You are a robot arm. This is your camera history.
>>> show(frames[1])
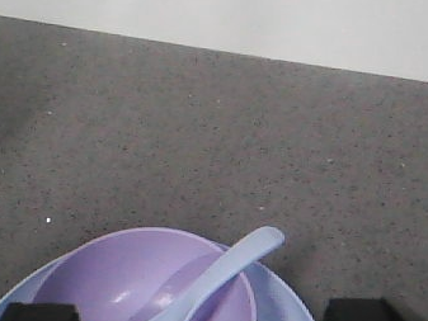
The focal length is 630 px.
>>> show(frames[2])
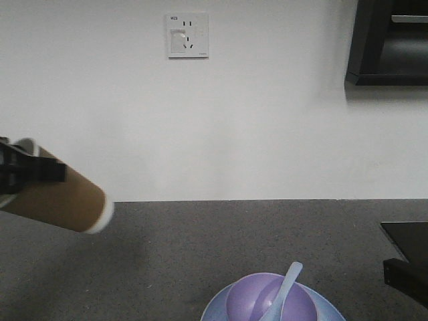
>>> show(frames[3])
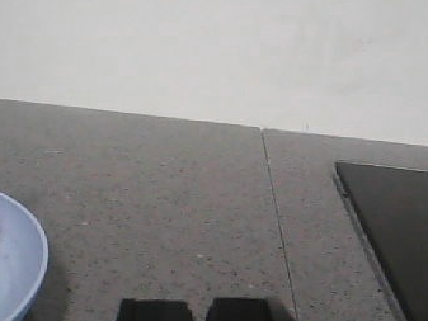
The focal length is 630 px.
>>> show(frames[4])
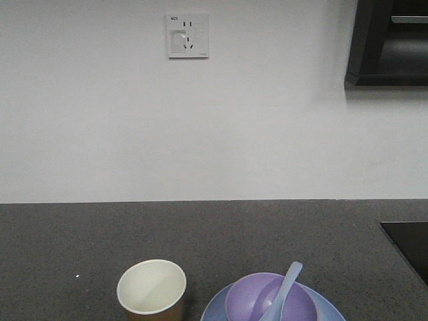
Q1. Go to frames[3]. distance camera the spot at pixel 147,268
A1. 36.4 cm

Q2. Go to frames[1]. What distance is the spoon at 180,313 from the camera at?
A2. 38.1 cm

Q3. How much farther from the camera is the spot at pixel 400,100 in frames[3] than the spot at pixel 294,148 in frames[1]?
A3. 10.4 cm

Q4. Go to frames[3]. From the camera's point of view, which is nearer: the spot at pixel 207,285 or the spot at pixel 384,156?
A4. The spot at pixel 207,285

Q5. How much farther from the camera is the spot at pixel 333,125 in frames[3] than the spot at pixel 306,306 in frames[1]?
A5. 23.9 cm

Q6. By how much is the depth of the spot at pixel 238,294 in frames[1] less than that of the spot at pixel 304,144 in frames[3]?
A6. 25.0 cm

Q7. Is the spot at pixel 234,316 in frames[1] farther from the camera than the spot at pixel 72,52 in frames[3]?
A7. No

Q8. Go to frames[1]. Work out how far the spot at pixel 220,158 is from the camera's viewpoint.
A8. 55.3 cm

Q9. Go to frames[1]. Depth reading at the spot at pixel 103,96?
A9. 63.1 cm

